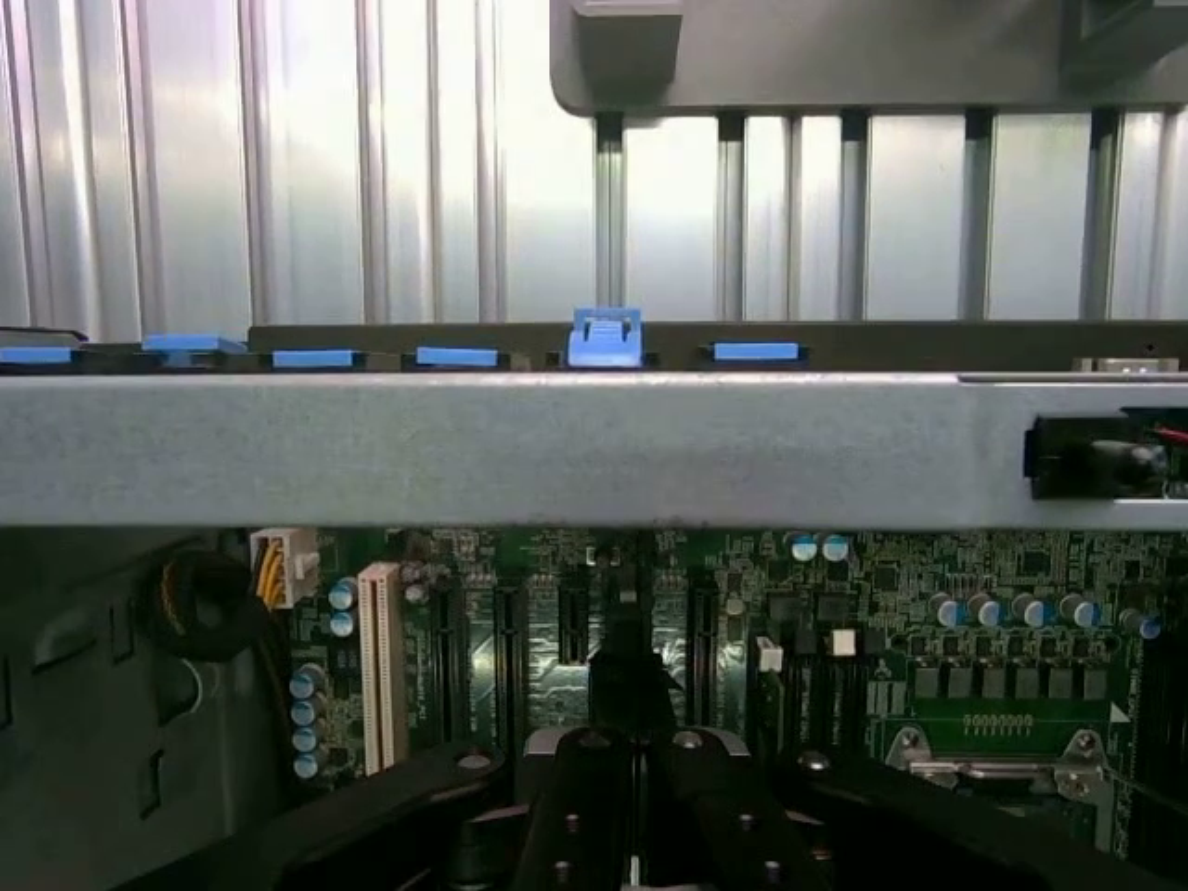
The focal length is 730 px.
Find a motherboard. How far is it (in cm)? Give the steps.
Location: (971, 659)
Edge pixels: (289, 623), (1140, 694)
Size in pixels = √((1140 - 289)² + (694 - 623)²) = 854 px
Real size ≈ 27.4 cm
Distance from the camera = focal length · real size / size in pixels = 730 · 27.4 / 854 = 23.4 cm
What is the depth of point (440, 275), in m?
0.244
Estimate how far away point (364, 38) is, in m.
0.236
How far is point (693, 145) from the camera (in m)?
0.237
